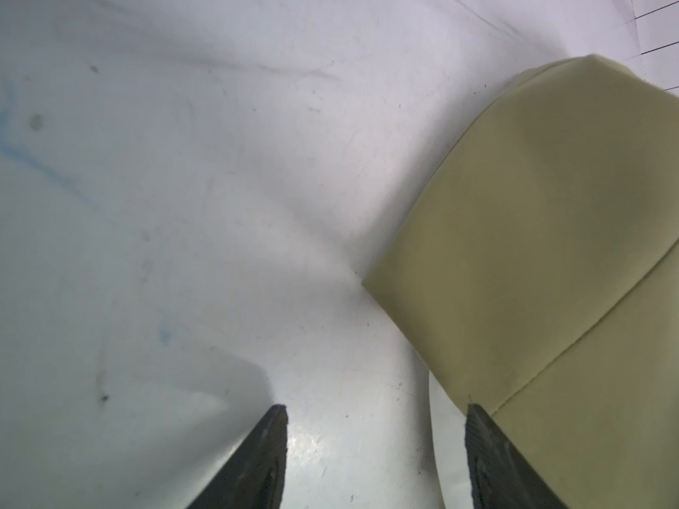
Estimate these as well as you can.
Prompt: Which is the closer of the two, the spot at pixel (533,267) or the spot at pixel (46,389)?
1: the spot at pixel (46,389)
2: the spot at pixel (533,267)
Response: 1

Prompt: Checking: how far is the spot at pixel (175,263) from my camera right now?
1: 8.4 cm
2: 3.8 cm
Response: 1

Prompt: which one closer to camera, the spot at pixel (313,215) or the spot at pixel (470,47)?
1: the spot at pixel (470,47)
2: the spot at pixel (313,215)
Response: 2

